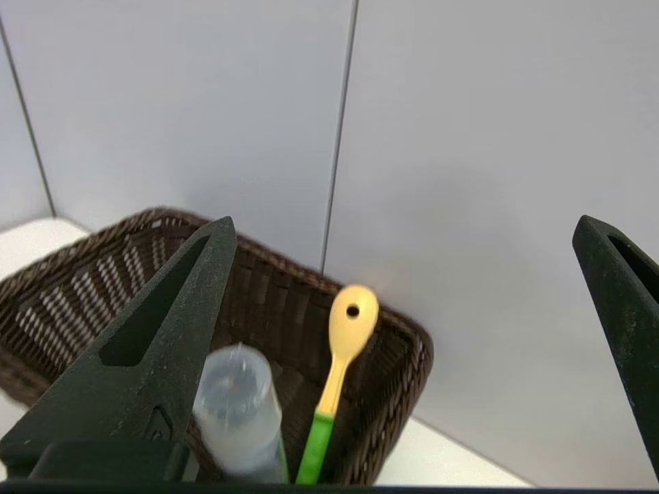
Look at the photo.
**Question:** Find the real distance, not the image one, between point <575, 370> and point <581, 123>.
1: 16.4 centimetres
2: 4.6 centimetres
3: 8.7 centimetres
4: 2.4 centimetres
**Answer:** 1

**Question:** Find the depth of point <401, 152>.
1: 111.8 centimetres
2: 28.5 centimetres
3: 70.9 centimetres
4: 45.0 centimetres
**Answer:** 2

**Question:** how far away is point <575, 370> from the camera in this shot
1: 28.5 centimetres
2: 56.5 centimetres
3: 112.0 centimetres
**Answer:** 1

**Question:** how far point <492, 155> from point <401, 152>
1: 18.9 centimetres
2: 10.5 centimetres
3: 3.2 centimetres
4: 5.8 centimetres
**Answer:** 4

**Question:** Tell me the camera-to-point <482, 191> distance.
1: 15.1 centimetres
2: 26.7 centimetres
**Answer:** 2

